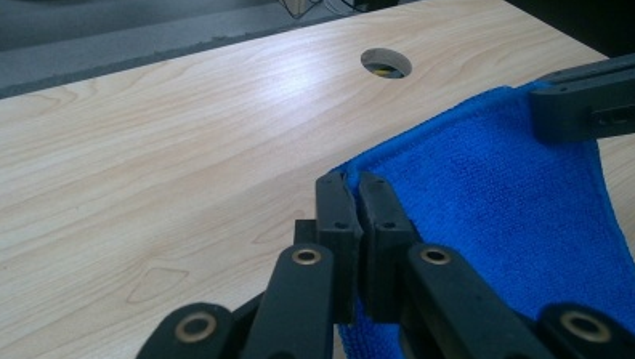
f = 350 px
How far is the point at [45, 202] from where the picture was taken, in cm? 20
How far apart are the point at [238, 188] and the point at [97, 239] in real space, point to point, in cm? 8
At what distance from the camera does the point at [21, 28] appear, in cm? 123
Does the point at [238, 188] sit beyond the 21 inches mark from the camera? no
